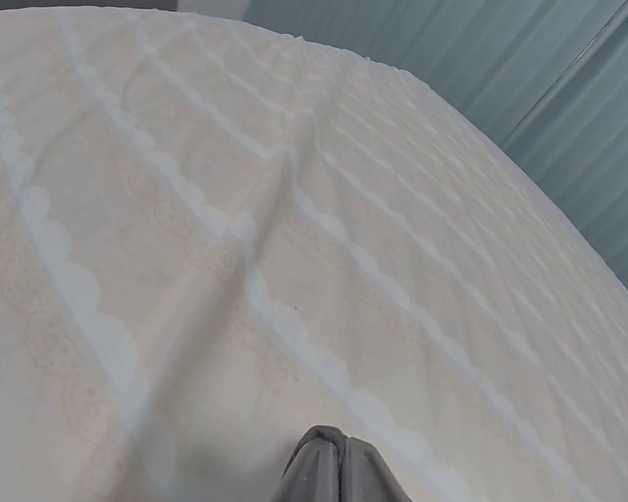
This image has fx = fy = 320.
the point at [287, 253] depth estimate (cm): 17.5
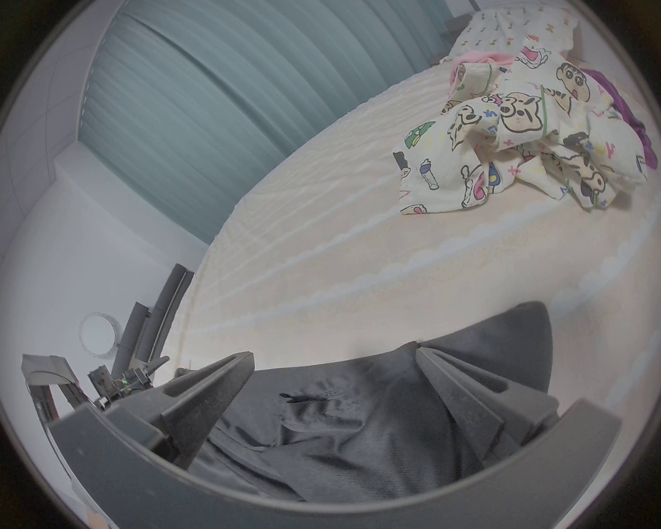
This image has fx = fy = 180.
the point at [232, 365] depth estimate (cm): 6.8
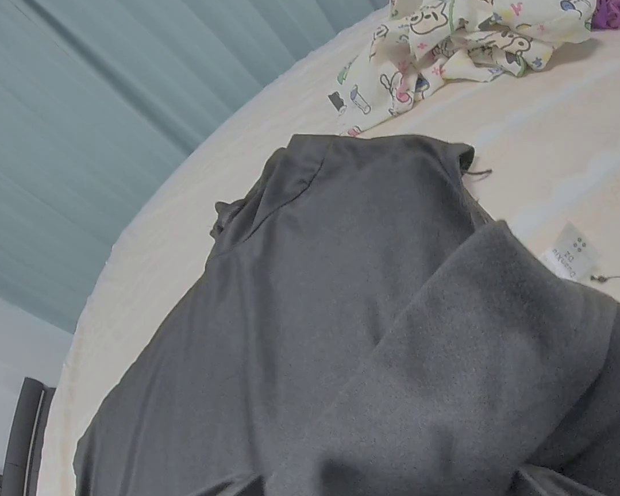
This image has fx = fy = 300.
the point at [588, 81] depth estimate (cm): 16.0
